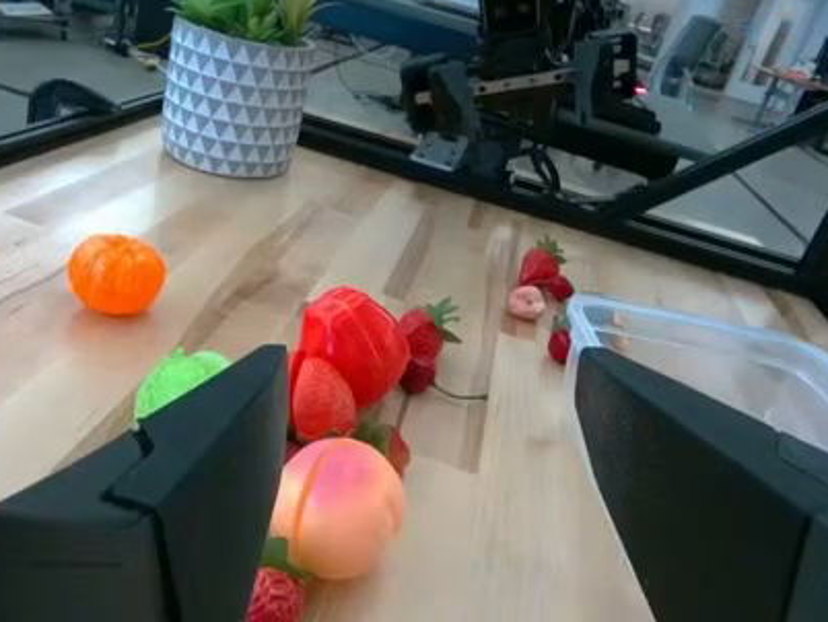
Query: How wide is the orange ball near [114, 268], so I know how far to open the claw? Use a full sentence.
Result: From the image, the width of the orange ball near [114, 268] is estimated at 2.1 inches.
Query: Give me the depth of the red strawberry near [540, 268]. Use a full sentence.
Result: The red strawberry near [540, 268] sits 22.3 inches from the camera.
Query: depth from camera for the orange ball near [114, 268]
Use a full sentence.
Result: The distance from the camera to the orange ball near [114, 268] is 14.7 inches.
Query: Please report the distance between the lens and the small strawberry near [320, 398]. Use a full sentence.
Result: Measured from the camera, the small strawberry near [320, 398] is 11.7 inches away.
